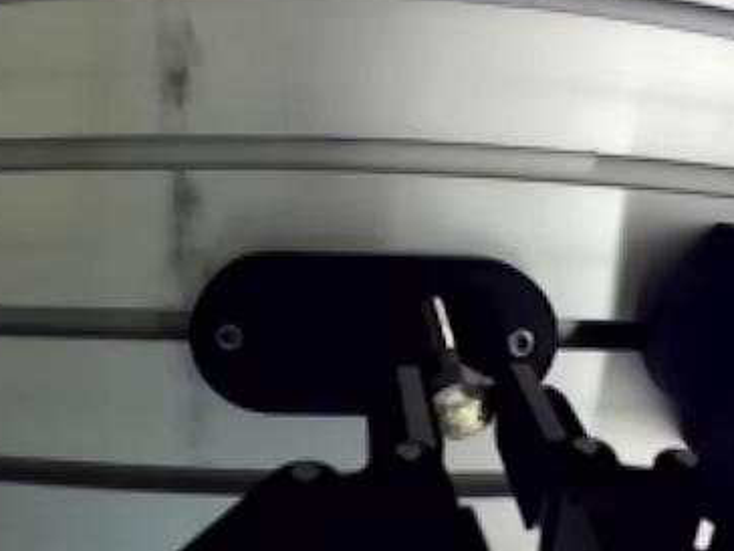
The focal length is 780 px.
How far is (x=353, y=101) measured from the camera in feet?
0.691

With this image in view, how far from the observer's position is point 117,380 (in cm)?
22.1

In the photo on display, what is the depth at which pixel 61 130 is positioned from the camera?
20.5 cm

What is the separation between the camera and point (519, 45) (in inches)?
8.30

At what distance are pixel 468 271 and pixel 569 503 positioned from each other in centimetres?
9.8

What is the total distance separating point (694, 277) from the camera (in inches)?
8.86

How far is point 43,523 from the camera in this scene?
0.752 ft

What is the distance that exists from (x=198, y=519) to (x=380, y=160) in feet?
0.408

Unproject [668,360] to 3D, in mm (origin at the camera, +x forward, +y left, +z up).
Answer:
(223, -92, -25)

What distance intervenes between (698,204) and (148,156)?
0.546 ft

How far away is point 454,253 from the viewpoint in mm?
222

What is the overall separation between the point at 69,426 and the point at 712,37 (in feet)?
0.761

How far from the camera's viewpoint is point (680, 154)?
220mm

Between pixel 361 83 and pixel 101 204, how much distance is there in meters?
0.081

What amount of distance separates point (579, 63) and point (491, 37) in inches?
1.08

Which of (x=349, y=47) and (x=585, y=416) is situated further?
(x=585, y=416)

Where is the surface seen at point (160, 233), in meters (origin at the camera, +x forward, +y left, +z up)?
(0.214, 0.058, 0.012)

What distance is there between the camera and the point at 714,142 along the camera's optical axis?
0.722 feet

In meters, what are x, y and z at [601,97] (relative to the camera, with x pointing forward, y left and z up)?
(0.215, -0.069, 0.052)

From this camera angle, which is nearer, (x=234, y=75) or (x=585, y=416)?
(x=234, y=75)
